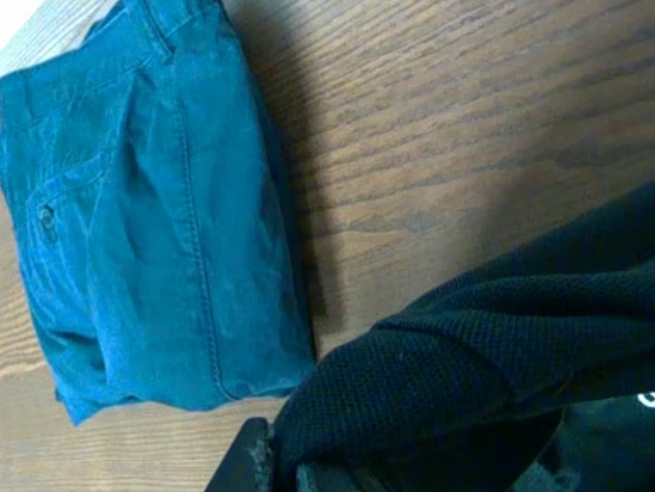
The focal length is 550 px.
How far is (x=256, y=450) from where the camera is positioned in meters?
0.078

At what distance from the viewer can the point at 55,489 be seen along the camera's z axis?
485 mm

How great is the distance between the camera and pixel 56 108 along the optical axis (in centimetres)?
34.7

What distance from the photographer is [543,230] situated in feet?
0.841

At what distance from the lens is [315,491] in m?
0.066

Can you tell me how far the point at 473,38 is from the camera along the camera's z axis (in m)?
0.277

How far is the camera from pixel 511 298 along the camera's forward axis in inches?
4.45

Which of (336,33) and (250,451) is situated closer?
(250,451)

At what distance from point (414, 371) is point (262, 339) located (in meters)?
0.182

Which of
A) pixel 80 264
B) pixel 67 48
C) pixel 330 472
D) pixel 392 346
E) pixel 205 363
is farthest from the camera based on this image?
pixel 67 48

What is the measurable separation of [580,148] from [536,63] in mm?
45

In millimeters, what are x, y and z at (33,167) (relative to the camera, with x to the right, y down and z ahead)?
(-206, -55, 372)

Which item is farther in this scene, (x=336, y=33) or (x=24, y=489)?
(x=24, y=489)

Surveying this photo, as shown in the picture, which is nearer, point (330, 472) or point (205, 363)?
point (330, 472)

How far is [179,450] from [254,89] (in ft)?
0.852

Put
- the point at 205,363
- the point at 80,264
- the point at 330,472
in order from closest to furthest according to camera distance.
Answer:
the point at 330,472 → the point at 205,363 → the point at 80,264

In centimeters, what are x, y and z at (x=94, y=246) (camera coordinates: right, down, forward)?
(-12.4, 0.0, 28.6)

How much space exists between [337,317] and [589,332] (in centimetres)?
21.8

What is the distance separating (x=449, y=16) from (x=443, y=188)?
3.43 inches

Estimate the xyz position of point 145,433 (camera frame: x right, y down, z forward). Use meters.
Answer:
(-0.139, 0.143, 0.411)

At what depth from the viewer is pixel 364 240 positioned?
0.308m

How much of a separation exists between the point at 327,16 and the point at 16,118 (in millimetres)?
226

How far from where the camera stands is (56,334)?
370mm
